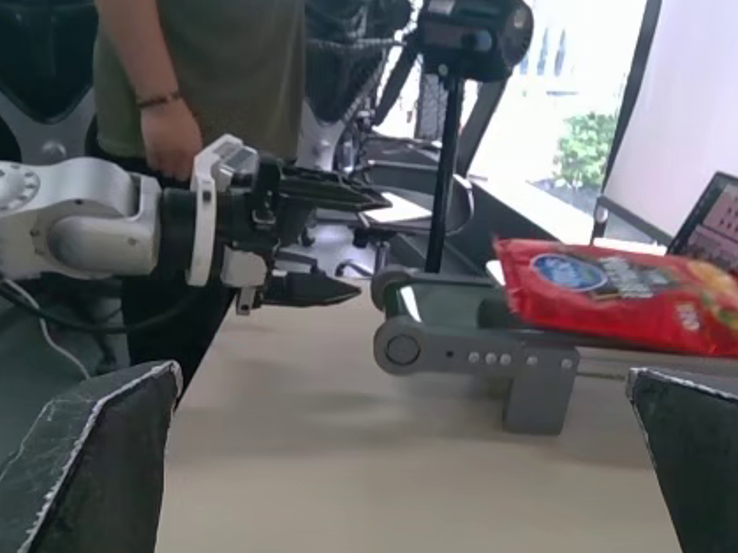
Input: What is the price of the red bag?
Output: I can't tell the price of the red bag from this photo.
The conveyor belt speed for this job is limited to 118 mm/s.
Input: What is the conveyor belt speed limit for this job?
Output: 118 mm/s
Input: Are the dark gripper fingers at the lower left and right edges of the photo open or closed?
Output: Open, spread wide apart
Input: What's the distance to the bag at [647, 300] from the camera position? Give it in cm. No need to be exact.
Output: 44 cm
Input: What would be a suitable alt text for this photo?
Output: A red bag rests on a small conveyor on a table, facing a white and black robot arm with a person standing behind it.
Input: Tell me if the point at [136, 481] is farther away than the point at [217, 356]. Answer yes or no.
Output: No
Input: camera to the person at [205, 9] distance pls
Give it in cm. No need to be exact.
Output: 95 cm
